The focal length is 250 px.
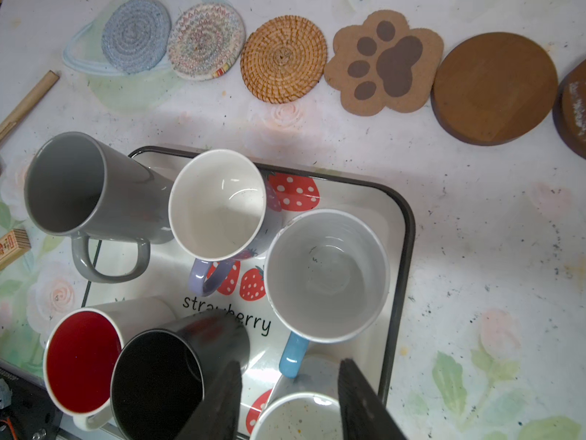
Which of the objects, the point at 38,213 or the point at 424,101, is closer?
the point at 38,213

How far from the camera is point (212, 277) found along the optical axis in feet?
0.818

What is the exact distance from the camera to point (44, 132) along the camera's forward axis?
0.366 metres

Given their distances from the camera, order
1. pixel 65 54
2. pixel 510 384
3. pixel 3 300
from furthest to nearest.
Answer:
pixel 65 54
pixel 3 300
pixel 510 384

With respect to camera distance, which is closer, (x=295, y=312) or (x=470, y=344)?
(x=295, y=312)

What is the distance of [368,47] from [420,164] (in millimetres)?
140

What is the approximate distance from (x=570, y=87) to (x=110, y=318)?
467 mm

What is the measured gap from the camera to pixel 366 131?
0.283 metres

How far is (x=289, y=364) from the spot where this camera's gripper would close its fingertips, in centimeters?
8.9

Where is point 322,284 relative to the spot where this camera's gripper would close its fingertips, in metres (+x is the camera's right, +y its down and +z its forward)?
(0.032, 0.008, 0.161)

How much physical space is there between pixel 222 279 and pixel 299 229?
0.113 m

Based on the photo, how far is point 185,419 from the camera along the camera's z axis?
211 mm

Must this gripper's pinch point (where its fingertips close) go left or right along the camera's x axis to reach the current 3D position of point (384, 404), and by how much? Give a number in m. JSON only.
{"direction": "right", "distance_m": 0.088}

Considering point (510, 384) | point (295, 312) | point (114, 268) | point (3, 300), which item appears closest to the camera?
point (295, 312)

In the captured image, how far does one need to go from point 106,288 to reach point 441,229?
1.301 ft

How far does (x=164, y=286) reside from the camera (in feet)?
0.961

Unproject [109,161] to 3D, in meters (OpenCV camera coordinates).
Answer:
(-0.148, -0.044, 0.198)

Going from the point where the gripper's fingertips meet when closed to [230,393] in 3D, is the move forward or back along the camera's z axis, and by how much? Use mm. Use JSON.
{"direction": "back", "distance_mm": 19}

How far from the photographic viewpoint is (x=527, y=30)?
0.272 meters

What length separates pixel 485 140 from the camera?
0.250 metres

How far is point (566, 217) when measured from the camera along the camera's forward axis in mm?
237

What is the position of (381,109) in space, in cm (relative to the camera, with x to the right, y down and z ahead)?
(9.9, -11.4, 28.3)

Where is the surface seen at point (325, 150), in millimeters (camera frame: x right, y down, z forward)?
(36, -73, 288)

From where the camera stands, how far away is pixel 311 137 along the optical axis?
293 millimetres

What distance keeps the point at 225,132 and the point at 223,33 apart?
125 mm

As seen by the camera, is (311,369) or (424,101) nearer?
(311,369)

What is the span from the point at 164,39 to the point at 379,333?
441 millimetres
